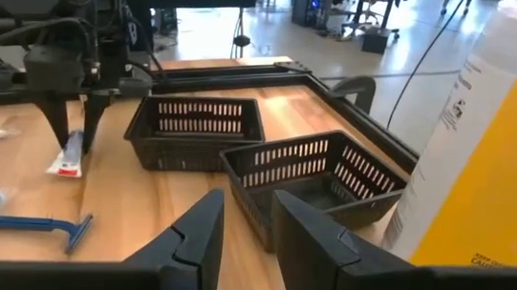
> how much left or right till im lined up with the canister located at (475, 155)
Right: 13.3 centimeters.
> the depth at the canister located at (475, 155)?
Roughly 17.5 centimeters.
